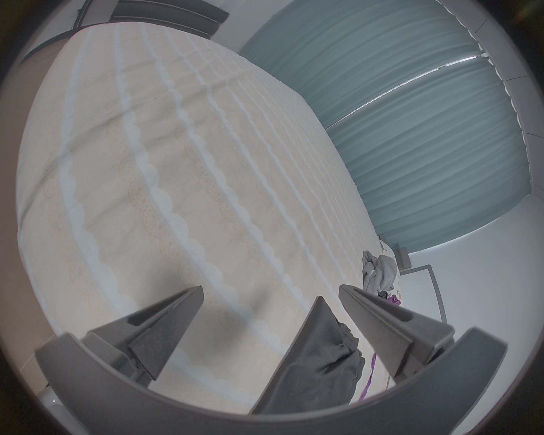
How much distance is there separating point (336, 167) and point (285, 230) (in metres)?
0.650

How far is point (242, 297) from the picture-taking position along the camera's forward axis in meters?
0.143

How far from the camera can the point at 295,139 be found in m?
0.412

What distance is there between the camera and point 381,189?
1.246 metres

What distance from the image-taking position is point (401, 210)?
1207 millimetres

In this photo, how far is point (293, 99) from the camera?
27.03 inches

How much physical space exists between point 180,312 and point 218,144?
20.3 centimetres

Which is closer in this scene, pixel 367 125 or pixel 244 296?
pixel 244 296

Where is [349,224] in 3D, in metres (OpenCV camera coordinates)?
(0.300, 0.025, 0.519)

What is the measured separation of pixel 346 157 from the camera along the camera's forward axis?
130.3 cm

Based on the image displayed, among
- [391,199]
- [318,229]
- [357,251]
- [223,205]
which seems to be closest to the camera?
[223,205]

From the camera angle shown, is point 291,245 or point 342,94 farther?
point 342,94

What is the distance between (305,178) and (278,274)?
0.831 feet

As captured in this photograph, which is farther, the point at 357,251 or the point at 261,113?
the point at 357,251

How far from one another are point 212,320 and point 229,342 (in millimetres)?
31

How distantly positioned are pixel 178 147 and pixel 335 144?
1519 millimetres

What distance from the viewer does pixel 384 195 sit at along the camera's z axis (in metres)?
1.254

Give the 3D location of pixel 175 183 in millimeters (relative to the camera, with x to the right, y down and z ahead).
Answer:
(-97, -35, 132)

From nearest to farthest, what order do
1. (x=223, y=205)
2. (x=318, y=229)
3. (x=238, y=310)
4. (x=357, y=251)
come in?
(x=238, y=310) → (x=223, y=205) → (x=318, y=229) → (x=357, y=251)

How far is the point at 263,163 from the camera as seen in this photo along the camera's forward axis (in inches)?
9.90

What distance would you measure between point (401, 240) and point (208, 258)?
6.477 feet

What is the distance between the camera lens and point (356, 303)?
0.223 ft

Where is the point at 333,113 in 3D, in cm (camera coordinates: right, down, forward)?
(60.4, -100.2, 116.7)
